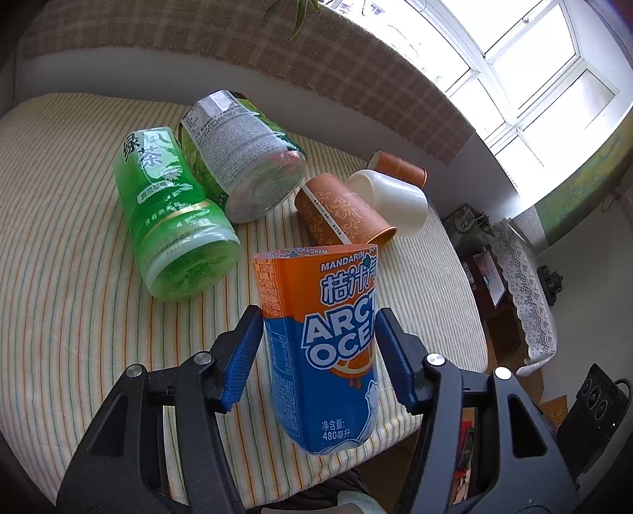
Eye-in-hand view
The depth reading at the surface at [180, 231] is 11.3 cm.
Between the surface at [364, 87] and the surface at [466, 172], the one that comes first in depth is the surface at [364, 87].
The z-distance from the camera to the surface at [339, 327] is 9.7 cm.
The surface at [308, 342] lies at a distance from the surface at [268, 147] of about 12.7 cm.
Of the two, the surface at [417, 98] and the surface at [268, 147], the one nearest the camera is the surface at [268, 147].
